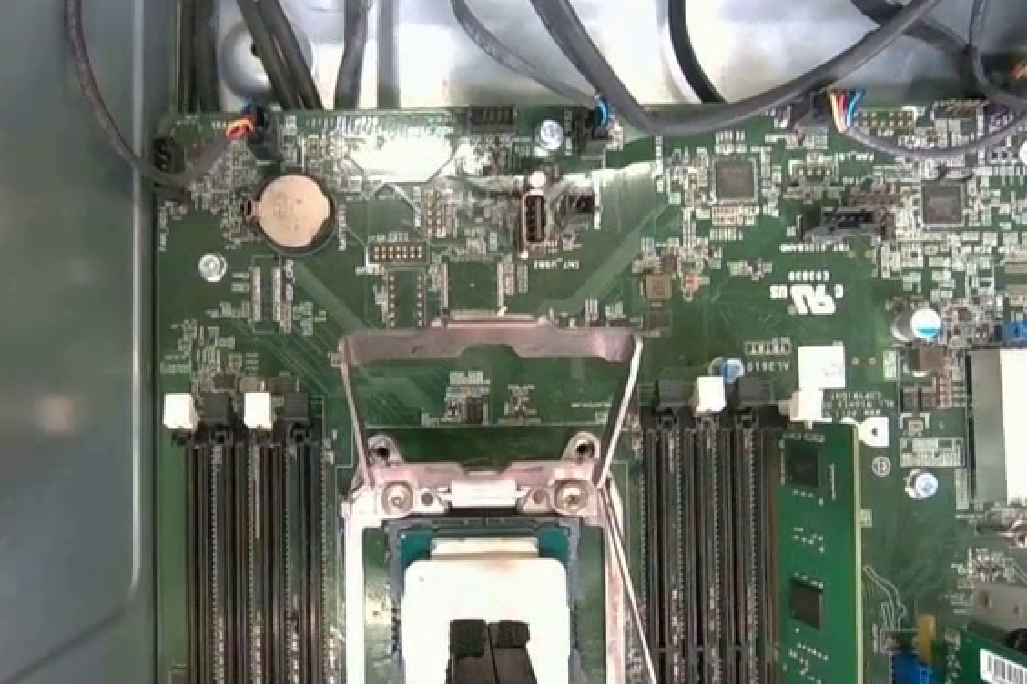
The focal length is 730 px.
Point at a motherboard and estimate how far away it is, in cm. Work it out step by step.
Position in the image: (678, 404)
Edges: (157, 451), (1024, 451)
Size in the image = 1024 − 157 = 867 px
Physical size ≈ 22.9 cm
Distance = focal length × physical size ÷ size in the image = 730 × 22.9 ÷ 867 = 19.3 cm
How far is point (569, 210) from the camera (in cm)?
19.9
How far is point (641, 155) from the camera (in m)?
0.201
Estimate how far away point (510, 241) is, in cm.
20.1
